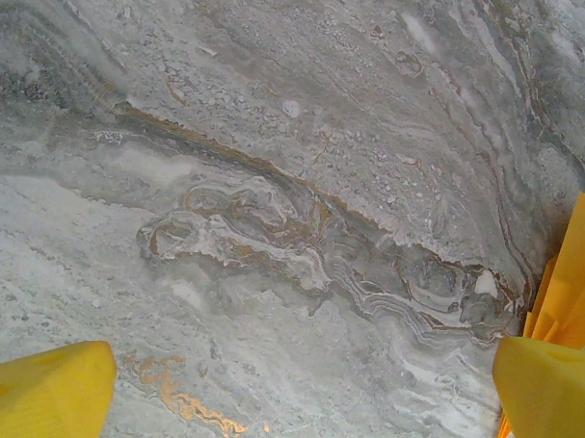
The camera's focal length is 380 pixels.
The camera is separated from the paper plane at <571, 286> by 26.2 centimeters.
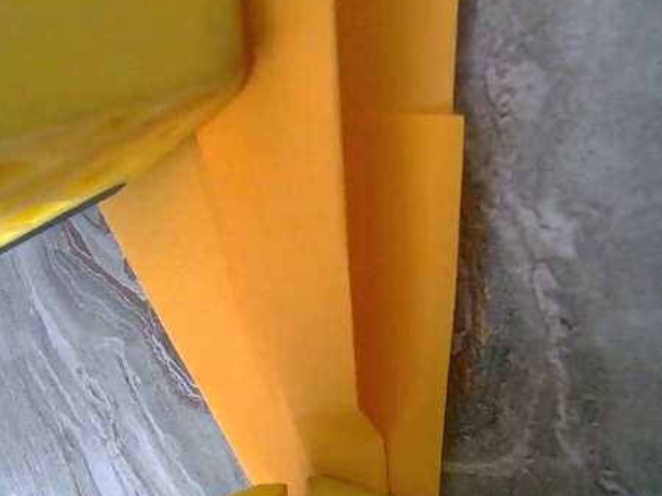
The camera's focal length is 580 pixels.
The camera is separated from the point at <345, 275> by 7.6 centimeters.
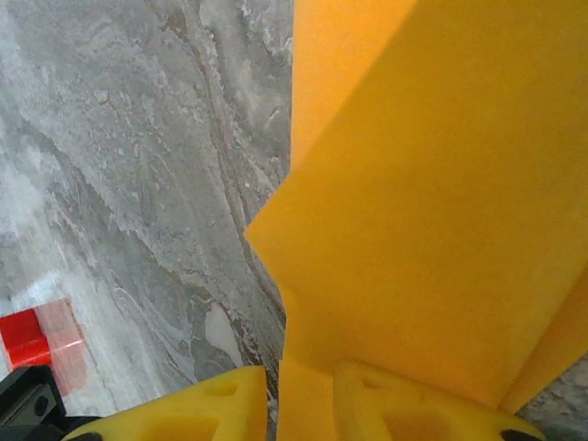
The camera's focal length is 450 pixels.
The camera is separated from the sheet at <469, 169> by 6.0 centimeters.
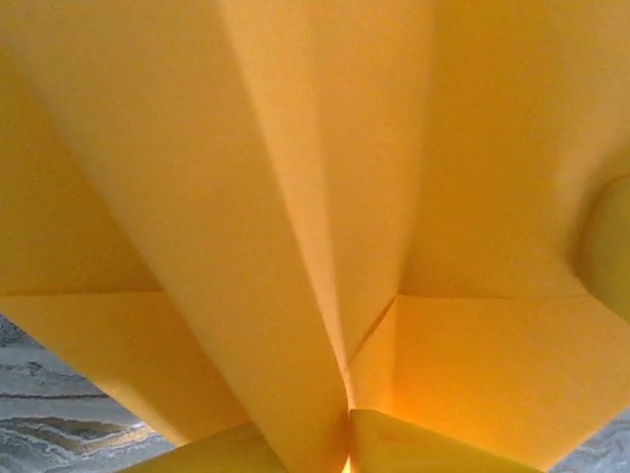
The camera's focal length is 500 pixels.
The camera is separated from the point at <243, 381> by 6.5 centimeters.
